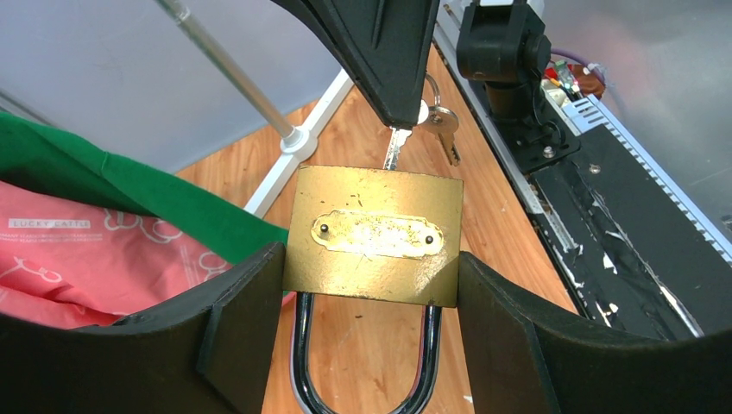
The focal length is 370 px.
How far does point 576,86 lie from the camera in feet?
1.539

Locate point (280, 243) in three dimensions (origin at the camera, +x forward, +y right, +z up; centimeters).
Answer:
(14.6, -3.6, -1.3)

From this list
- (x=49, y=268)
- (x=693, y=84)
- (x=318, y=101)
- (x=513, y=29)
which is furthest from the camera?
(x=318, y=101)

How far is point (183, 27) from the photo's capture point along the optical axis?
428 mm

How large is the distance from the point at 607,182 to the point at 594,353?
395mm

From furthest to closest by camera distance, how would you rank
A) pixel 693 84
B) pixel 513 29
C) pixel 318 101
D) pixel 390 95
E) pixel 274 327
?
pixel 318 101 → pixel 693 84 → pixel 513 29 → pixel 390 95 → pixel 274 327

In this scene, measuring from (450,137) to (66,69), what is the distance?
74.3 centimetres

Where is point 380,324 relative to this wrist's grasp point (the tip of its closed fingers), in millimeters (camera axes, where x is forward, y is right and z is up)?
(263, 9, -108)

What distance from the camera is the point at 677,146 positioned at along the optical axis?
1.240ft

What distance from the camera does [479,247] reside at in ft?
1.347

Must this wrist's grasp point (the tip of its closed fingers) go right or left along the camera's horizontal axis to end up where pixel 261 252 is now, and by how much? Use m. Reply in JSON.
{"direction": "left", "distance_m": 0.039}

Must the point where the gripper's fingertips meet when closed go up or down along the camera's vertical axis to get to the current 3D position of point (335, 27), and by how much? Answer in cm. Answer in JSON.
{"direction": "up", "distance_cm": 9.5}

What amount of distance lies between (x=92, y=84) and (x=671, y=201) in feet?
2.861

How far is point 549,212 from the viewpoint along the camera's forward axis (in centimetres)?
40.1

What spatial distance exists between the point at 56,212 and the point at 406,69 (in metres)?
0.244

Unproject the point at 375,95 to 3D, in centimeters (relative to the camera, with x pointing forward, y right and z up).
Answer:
(15.9, 0.1, 4.9)

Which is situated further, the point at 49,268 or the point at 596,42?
the point at 596,42

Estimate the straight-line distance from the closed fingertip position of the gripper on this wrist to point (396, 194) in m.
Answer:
0.028

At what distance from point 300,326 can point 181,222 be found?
0.203 m

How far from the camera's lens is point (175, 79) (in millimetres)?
681

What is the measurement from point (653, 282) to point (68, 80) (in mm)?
893

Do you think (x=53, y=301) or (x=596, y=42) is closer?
(x=53, y=301)

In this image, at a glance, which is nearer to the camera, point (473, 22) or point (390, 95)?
point (390, 95)

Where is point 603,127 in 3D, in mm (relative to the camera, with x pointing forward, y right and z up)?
(419, 262, 95)

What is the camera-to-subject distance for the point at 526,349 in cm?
7.8

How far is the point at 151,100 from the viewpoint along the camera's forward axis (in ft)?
2.309

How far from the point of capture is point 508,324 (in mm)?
89
